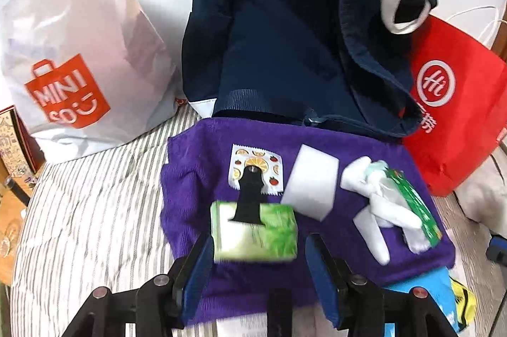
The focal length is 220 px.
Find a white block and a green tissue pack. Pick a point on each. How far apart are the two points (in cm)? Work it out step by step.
White block: pixel (312, 181), depth ~ 22.7 cm
Green tissue pack: pixel (254, 238), depth ~ 18.3 cm
Difference across the image ~ 7.8 cm
Depth difference = 22.7 - 18.3 = 4.4 cm
Total distance = sqrt(difference across the image**2 + depth difference**2) = sqrt(7.8**2 + 4.4**2) = 9.0 cm
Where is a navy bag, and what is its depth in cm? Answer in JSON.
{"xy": [291, 43], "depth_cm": 26.9}
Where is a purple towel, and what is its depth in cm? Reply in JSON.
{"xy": [199, 170], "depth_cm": 21.3}
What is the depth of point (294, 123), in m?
0.286
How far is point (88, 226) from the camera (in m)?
0.186
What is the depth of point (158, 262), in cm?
18.5
